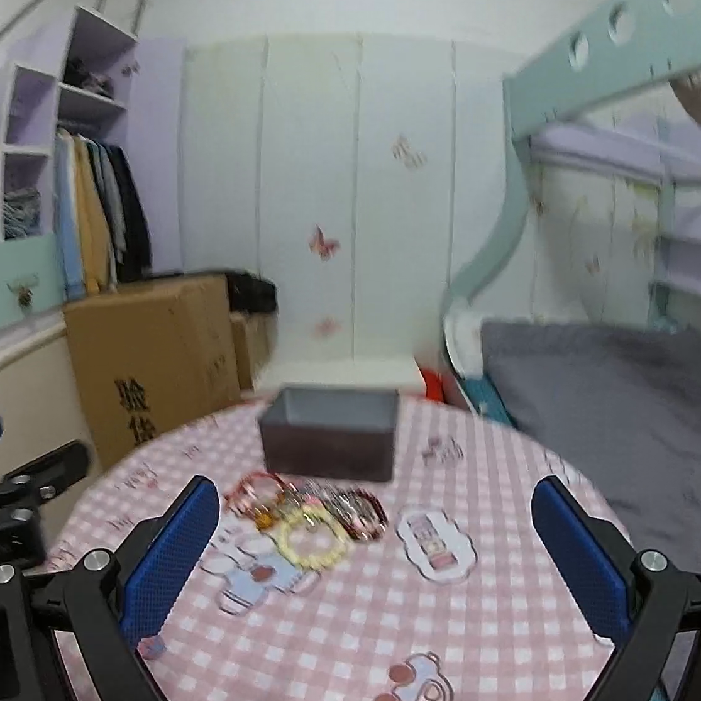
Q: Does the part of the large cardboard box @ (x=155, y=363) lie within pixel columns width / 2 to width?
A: No
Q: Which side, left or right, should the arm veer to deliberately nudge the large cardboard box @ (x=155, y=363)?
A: Left
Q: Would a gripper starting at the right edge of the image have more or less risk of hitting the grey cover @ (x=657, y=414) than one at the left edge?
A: More
